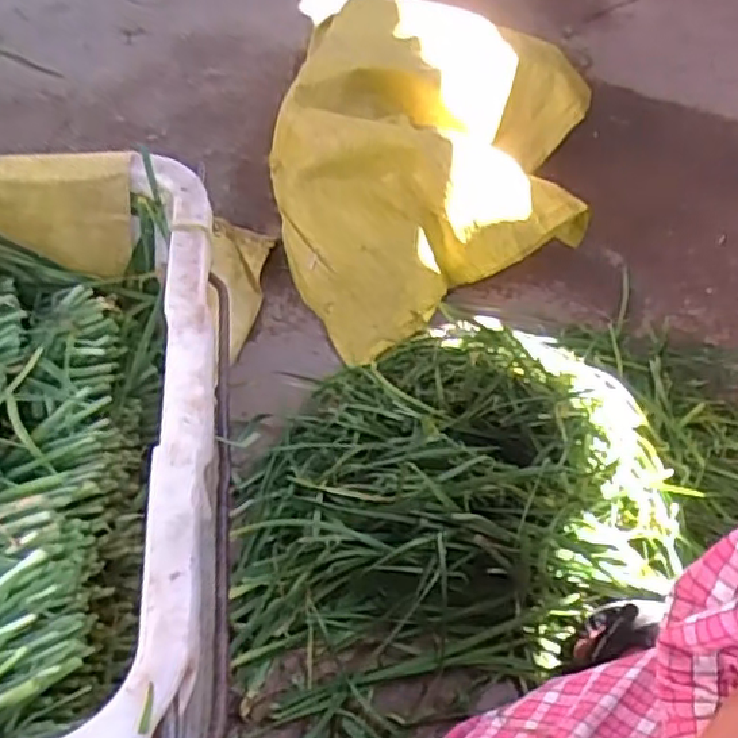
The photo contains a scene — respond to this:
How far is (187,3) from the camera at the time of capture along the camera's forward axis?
1492mm

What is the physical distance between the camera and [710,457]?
81.0 cm

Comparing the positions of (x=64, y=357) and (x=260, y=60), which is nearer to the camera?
(x=64, y=357)

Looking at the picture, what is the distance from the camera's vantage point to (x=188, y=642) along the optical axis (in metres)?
0.396

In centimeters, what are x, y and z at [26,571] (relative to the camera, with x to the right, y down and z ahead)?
(-17.9, 10.8, 45.5)

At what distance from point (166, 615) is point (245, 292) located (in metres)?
0.698

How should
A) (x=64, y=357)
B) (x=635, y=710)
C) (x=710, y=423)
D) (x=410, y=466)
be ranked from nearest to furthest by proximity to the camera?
(x=635, y=710) < (x=64, y=357) < (x=410, y=466) < (x=710, y=423)

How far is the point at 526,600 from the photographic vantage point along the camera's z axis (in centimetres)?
75.0

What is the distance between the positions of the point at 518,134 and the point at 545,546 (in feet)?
2.205

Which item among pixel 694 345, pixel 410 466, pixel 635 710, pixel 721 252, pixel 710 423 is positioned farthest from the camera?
pixel 721 252

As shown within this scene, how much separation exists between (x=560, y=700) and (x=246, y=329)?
2.375 feet

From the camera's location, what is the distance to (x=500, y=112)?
1.196 m

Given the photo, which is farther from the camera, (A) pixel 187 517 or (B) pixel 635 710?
(A) pixel 187 517

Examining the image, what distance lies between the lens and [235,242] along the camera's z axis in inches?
44.71

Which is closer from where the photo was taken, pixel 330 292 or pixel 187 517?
pixel 187 517

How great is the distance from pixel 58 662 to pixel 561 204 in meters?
0.811

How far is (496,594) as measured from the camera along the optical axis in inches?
29.96

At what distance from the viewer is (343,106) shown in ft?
3.615

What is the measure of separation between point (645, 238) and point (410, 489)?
1.935 ft

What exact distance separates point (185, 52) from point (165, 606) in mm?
1202

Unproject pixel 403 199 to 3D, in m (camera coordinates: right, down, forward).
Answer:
(0.047, -0.213, 1.059)

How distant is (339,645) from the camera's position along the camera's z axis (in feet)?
2.507

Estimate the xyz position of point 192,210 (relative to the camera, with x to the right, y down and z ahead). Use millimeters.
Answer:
(-125, -114, 622)
